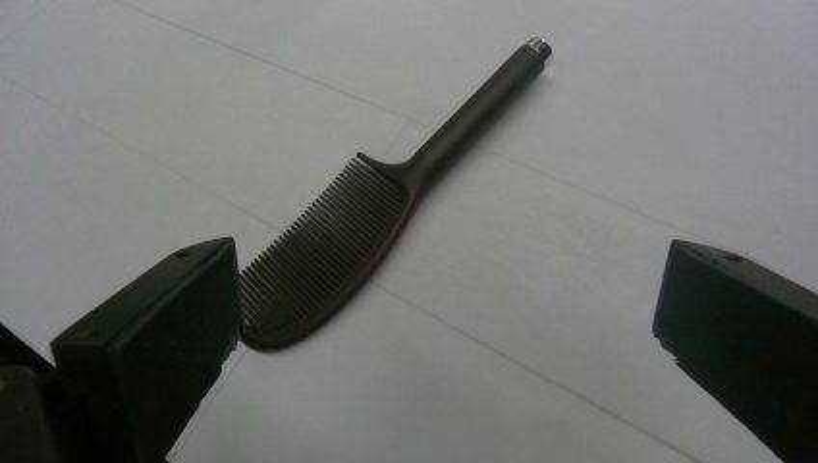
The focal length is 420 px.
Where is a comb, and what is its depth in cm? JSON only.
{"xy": [354, 236], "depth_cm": 20.6}
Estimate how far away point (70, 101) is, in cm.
27.2
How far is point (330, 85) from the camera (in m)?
0.257
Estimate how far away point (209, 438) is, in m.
0.178
